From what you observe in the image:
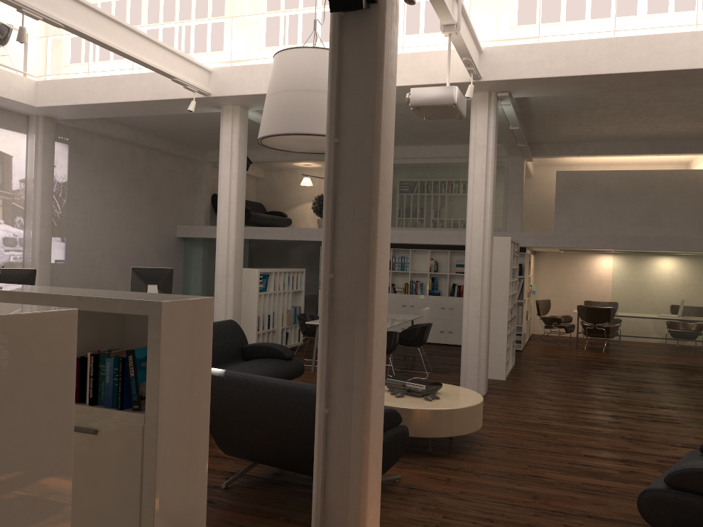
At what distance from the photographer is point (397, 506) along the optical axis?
559cm

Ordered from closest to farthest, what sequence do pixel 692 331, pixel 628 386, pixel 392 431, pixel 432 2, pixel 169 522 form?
pixel 169 522 → pixel 392 431 → pixel 432 2 → pixel 628 386 → pixel 692 331

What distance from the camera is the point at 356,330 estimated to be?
4373 mm

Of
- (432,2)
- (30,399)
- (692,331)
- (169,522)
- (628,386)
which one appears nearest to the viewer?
(30,399)

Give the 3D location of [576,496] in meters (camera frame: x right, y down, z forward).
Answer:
(2.14, 2.22, 6.01)

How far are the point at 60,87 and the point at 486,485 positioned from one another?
1092cm

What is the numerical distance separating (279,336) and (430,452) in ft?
23.2

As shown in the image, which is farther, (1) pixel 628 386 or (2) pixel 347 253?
(1) pixel 628 386

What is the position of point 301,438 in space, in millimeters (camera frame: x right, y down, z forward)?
(-415, 1455, 5219)

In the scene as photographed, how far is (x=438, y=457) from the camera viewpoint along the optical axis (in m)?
7.03

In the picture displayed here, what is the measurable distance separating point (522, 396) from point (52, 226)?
1080 cm

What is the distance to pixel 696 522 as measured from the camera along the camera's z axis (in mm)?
4439

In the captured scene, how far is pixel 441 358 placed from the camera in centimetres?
1423

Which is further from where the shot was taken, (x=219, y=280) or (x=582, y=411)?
(x=219, y=280)

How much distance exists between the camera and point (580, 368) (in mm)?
13572

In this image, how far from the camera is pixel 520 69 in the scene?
31.0 feet

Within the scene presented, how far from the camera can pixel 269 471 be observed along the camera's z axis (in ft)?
20.9

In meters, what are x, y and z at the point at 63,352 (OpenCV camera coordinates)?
(-1.30, 0.40, 2.83)

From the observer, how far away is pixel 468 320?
1044 centimetres

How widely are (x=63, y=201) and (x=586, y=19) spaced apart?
38.2 feet

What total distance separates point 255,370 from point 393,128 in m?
5.06

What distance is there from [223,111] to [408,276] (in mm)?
7359

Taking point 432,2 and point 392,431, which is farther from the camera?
point 432,2
